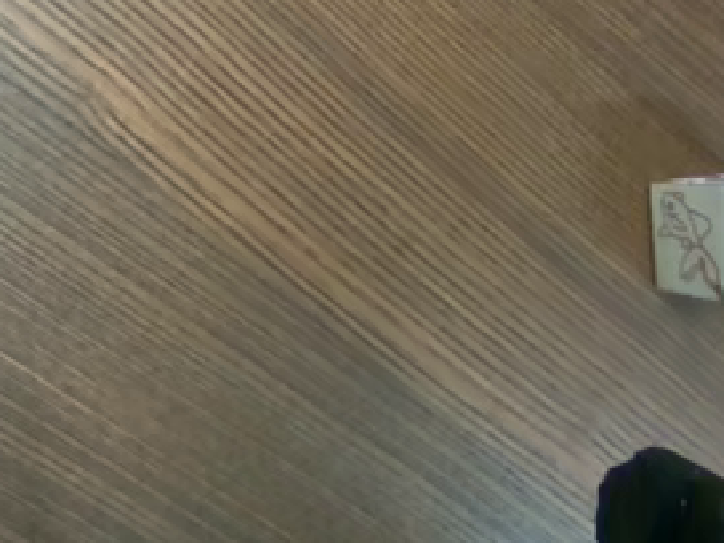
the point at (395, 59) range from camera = 8.9 inches
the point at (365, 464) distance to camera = 9.3 inches
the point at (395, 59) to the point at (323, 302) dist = 2.6 inches
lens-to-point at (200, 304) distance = 8.4 inches
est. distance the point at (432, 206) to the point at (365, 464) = 2.8 inches
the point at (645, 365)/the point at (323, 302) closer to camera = the point at (323, 302)
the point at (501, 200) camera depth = 9.5 inches
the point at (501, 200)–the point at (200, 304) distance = 3.4 inches
